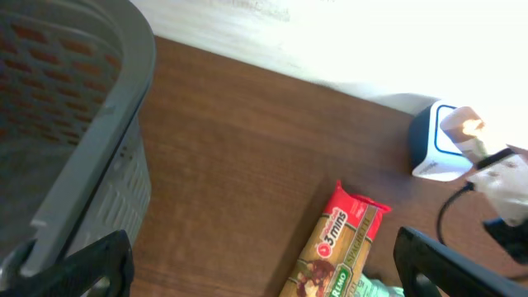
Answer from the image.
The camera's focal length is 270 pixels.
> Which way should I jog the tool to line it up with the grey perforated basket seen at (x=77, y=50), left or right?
left
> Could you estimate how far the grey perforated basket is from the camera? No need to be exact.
226 mm
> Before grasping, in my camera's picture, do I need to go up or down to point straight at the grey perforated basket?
up
